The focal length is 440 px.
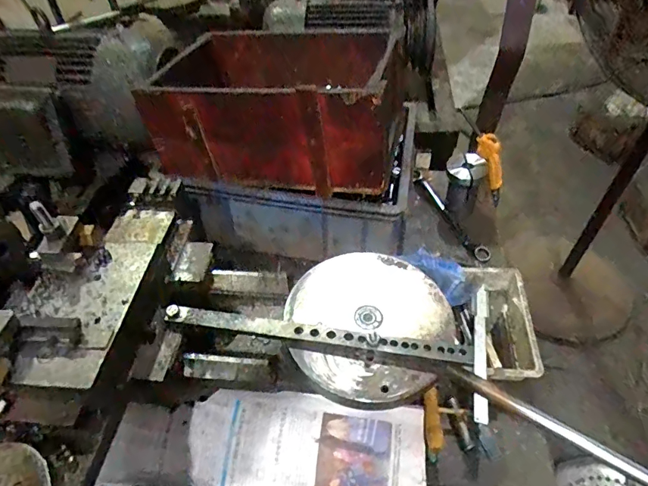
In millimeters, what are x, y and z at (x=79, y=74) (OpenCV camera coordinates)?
(-365, -251, 657)

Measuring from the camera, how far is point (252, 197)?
68.2 centimetres

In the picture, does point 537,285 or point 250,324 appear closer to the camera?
point 250,324

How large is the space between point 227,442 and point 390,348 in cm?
23.1

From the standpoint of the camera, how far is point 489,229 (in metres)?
0.790

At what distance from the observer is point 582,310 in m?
1.438

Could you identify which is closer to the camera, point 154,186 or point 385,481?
point 385,481

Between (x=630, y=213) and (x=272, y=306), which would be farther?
(x=630, y=213)

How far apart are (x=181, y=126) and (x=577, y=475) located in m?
1.289

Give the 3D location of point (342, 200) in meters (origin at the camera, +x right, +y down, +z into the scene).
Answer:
(0.027, -0.062, 0.654)

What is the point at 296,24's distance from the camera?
89.5cm

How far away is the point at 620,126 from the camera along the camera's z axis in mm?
2134

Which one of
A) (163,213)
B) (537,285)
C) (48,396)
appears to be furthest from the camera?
(537,285)

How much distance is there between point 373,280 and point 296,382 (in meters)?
0.152

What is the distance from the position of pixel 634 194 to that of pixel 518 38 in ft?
4.343

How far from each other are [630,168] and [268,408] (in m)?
1.304

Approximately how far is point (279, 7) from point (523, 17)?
0.483 metres

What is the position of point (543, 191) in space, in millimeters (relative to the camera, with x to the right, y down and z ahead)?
(1065, -252, 2145)

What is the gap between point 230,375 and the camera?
1.606 ft

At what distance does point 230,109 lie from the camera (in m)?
0.600

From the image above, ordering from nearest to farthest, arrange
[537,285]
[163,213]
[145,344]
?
[145,344] < [163,213] < [537,285]

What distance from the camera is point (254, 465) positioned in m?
0.519

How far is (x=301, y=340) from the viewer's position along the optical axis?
48.1cm
